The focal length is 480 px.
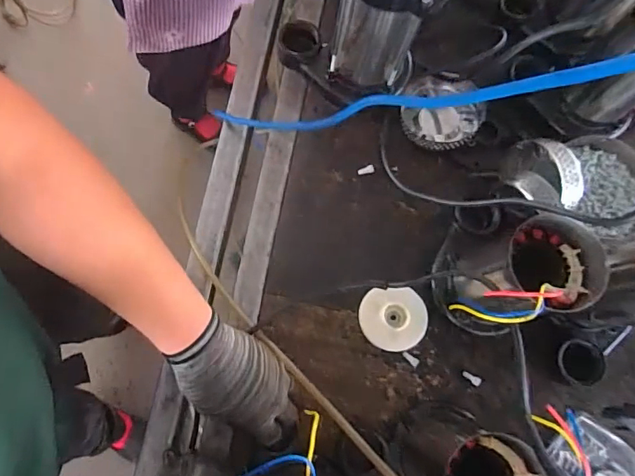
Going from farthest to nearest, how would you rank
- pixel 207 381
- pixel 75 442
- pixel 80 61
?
pixel 80 61 → pixel 75 442 → pixel 207 381

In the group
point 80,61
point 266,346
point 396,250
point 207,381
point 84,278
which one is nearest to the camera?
point 84,278

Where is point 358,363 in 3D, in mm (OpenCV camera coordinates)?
(49, 153, 589)

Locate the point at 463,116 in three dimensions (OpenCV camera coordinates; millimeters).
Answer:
(194, -163, 664)

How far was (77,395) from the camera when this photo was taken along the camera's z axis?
1.08 meters

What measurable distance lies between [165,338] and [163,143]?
4.199 feet

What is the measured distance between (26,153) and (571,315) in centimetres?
59.3

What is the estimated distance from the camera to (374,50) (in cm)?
56.7

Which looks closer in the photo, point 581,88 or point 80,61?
point 581,88

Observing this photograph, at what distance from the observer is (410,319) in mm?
595

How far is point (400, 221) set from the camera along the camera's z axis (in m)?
0.64

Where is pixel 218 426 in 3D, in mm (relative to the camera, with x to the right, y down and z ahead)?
(-122, 231, 577)

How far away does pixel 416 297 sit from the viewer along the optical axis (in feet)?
1.97

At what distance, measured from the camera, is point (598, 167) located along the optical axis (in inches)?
26.06

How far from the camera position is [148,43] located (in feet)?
3.13

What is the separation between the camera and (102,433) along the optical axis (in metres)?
1.07

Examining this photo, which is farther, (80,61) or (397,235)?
(80,61)

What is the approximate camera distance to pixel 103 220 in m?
0.36

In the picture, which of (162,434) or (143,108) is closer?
(162,434)

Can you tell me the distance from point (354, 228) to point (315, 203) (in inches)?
2.39

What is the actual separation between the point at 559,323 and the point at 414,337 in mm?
173

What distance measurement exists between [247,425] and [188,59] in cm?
89.0

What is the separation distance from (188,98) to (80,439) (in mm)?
861
